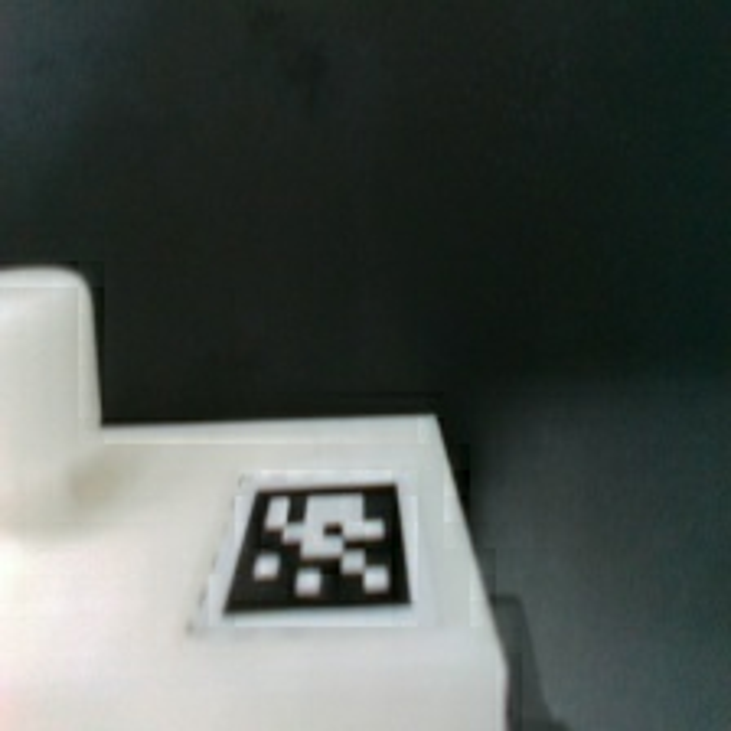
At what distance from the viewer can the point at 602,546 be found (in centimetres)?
9.8

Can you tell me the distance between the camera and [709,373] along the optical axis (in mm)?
93

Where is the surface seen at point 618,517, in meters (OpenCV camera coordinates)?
(0.046, 0.017, 0.097)

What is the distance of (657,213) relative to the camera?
0.090m

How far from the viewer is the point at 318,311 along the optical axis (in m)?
0.092

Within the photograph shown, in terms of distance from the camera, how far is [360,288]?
0.301ft

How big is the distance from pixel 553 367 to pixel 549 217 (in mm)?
15

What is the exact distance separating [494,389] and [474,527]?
1.5 centimetres

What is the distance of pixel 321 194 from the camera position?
0.090 meters

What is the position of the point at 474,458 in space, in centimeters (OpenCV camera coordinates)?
(1.9, 1.0, 9.6)

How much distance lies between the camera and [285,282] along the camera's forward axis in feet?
0.301

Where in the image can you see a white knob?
[40, 367]

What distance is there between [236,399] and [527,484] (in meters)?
0.055

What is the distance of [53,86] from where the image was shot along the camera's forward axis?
0.088m

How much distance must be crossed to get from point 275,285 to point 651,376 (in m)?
0.068
